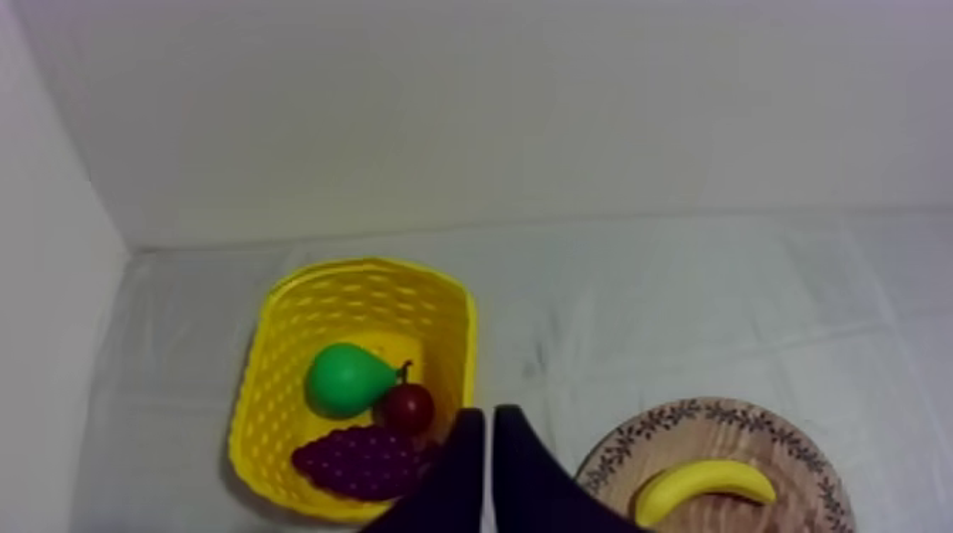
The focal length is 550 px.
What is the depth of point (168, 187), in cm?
56.2
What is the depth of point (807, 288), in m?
0.634
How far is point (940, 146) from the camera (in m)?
0.635
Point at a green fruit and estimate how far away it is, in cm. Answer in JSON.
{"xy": [349, 380], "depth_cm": 46.8}
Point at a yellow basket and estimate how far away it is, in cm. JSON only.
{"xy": [382, 304], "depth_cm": 52.9}
